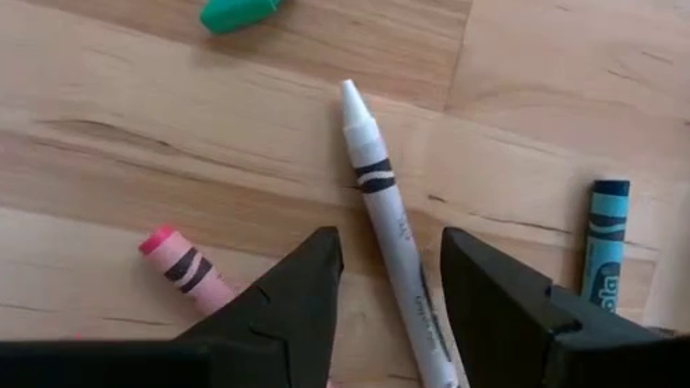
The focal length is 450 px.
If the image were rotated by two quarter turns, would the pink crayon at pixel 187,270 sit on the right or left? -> Right
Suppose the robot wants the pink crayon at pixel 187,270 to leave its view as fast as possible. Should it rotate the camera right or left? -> Right
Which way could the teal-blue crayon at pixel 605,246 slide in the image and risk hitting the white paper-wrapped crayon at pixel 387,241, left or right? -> Left
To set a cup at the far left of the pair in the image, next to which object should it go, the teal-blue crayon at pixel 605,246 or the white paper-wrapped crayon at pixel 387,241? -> The white paper-wrapped crayon
